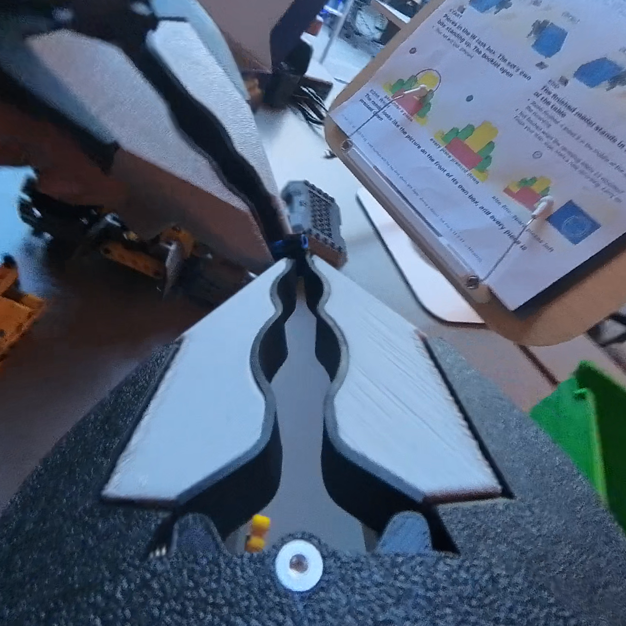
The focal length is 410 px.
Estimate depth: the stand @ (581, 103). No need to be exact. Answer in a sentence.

The depth of the stand @ (581, 103) is 0.34 m.

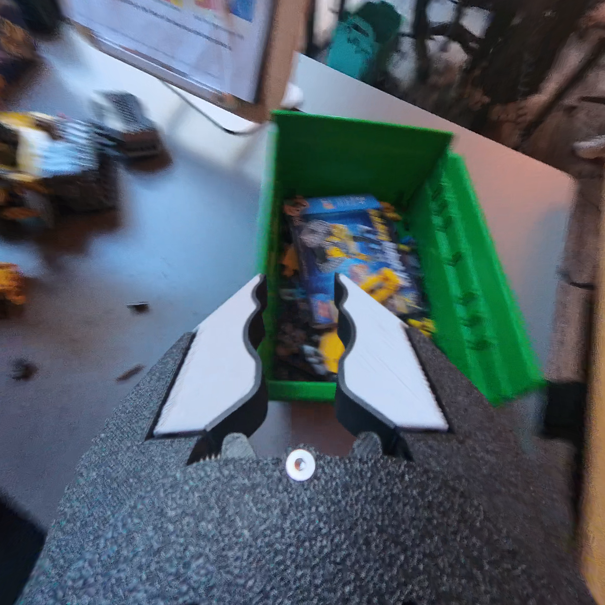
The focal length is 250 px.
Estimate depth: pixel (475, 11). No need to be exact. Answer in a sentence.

The depth of pixel (475, 11) is 1.88 m.

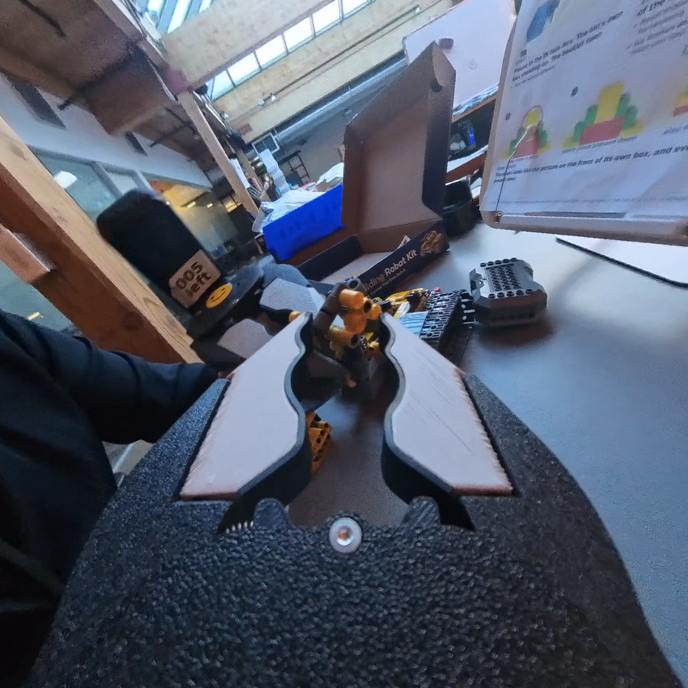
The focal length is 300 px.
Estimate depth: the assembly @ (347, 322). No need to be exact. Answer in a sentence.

The depth of the assembly @ (347, 322) is 0.12 m.

